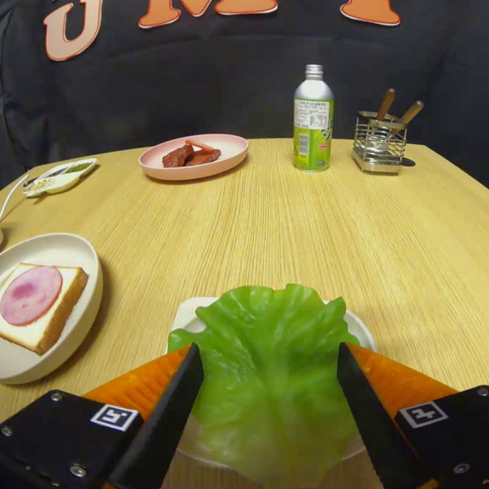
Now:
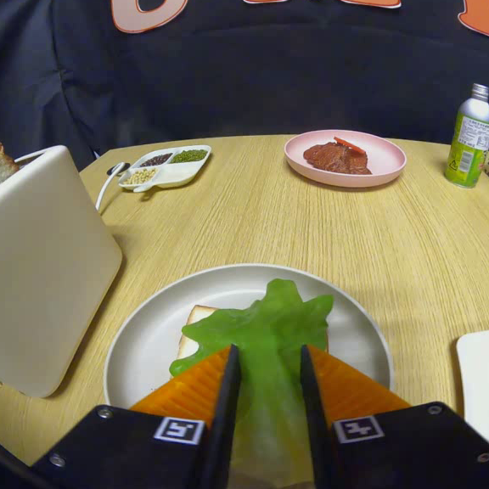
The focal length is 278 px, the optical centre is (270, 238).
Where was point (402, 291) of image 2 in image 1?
[168, 258]
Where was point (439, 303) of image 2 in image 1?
[198, 269]
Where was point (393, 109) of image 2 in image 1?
[271, 111]
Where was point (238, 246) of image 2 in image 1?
[72, 230]
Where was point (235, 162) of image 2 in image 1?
[112, 170]
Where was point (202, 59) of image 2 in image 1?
[108, 81]
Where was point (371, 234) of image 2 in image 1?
[173, 216]
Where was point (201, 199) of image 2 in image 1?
[70, 200]
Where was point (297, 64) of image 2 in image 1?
[182, 78]
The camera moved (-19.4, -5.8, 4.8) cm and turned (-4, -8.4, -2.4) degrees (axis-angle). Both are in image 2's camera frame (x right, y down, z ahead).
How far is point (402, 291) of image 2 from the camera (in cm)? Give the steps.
Match in image 1: (168, 258)
Lens distortion: too large to triangulate
Depth by eye ~ 24.3 cm
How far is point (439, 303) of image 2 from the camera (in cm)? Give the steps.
Match in image 1: (198, 269)
Lens distortion: too large to triangulate
Depth by eye ~ 22.5 cm
